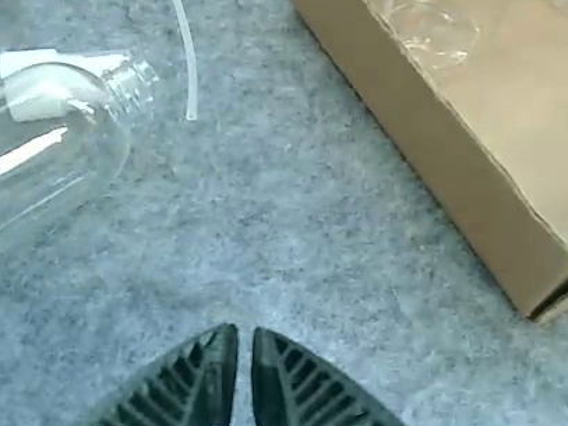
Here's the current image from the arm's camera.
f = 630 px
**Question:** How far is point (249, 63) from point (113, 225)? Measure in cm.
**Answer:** About 8.0cm.

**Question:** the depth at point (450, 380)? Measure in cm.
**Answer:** About 17.4cm.

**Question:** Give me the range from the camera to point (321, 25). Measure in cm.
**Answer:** About 22.8cm.

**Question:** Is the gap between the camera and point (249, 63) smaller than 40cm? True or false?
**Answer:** True.

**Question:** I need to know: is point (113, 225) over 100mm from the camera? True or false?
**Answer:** True.

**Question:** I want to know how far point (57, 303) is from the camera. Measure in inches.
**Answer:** About 7.2in.

